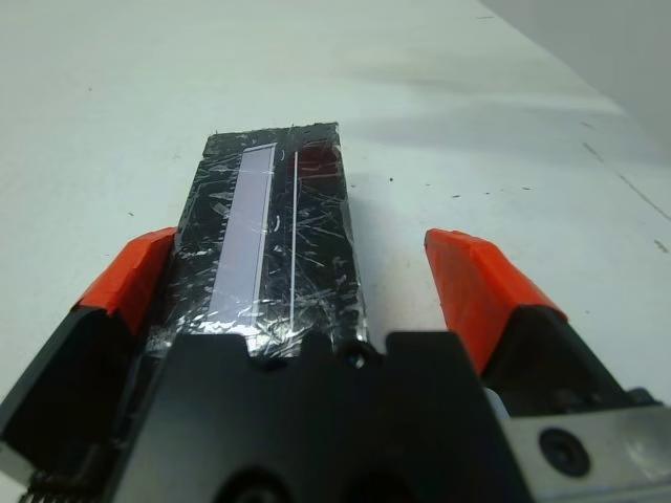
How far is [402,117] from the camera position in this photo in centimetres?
20.3

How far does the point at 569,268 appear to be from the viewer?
126 millimetres

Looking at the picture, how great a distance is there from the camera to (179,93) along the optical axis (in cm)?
23.2

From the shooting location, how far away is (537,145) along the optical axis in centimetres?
18.1

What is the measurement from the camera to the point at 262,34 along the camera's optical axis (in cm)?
31.4

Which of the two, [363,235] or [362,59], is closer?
[363,235]

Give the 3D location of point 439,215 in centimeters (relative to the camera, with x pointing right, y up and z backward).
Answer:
(5.8, 2.2, -14.6)

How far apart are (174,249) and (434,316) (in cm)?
9.3

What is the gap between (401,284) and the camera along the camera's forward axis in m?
0.122

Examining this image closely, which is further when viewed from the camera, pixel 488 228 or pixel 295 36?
pixel 295 36

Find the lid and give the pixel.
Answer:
(274, 241)

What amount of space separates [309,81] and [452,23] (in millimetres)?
199

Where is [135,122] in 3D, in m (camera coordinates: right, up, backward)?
(-0.118, 0.093, -0.206)

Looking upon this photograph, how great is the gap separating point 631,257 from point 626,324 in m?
0.037

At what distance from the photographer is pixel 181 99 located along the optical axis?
227mm

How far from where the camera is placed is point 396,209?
149 mm

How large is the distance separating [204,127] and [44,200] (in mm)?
97

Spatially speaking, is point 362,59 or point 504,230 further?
point 362,59
